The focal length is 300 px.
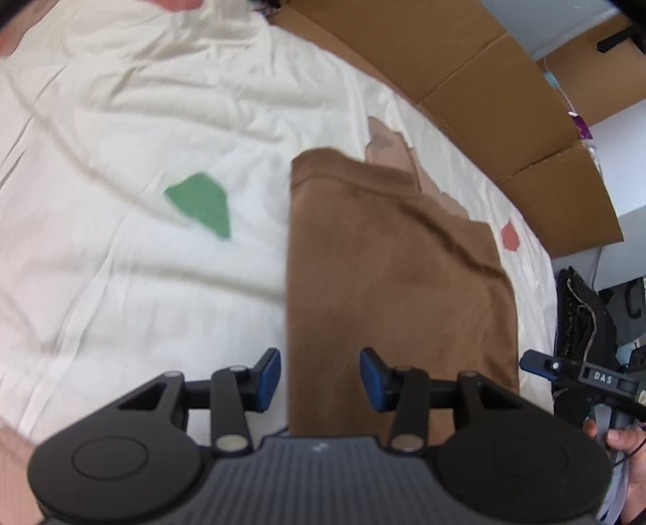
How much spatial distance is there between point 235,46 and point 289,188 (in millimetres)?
168

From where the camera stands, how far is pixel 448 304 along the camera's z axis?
23.3 cm

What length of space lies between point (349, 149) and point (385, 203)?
0.08 m

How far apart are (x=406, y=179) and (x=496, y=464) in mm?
203

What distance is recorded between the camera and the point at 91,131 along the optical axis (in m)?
0.13

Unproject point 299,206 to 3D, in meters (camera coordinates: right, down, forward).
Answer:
(-0.012, -0.047, 0.180)

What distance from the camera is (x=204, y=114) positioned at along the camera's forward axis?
0.18m

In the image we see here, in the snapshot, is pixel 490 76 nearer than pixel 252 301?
No

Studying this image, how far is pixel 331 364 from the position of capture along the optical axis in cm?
16.6

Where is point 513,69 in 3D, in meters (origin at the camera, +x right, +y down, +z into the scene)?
(0.275, -0.302, 0.269)

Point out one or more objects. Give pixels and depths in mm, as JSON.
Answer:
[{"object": "folded brown garment", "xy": [387, 275], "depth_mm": 202}, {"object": "cream bedsheet", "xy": [120, 263], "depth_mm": 133}]

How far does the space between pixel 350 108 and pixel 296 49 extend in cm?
9.6

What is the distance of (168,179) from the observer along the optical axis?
0.515 ft

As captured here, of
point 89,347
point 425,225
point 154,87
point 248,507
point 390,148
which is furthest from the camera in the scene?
point 390,148

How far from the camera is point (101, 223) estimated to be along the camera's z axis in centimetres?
13.0

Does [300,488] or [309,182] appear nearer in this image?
[300,488]

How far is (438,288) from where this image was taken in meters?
0.23

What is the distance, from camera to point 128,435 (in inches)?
2.08
